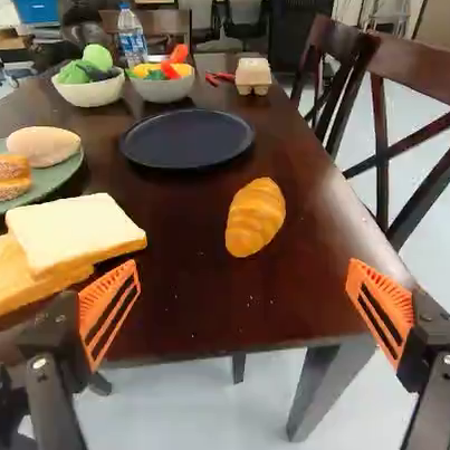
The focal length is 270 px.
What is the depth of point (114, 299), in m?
0.15
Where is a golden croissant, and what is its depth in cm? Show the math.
Pixel: (256, 217)
Opposite edges: (227, 217), (285, 217)
Size in the image = 285 - 227 = 58 px
Real size ≈ 7.1 cm
Distance = focal length * real size / size in the image = 270 * 7.1 / 58 = 33.1 cm
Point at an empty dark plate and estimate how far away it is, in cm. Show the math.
Pixel: (187, 139)
Opposite edges: (122, 139), (254, 139)
Size in the image = 254 - 122 = 132 px
Real size ≈ 25.4 cm
Distance = focal length * real size / size in the image = 270 * 25.4 / 132 = 52.0 cm
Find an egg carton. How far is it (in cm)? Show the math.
Pixel: (254, 75)
Opposite edges: (235, 76), (271, 76)
Size in the image = 271 - 235 = 36 px
Real size ≈ 9.7 cm
Distance = focal length * real size / size in the image = 270 * 9.7 / 36 = 72.8 cm
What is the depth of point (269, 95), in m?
0.73
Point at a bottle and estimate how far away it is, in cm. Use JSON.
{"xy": [133, 35], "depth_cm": 62.4}
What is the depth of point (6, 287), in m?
0.25
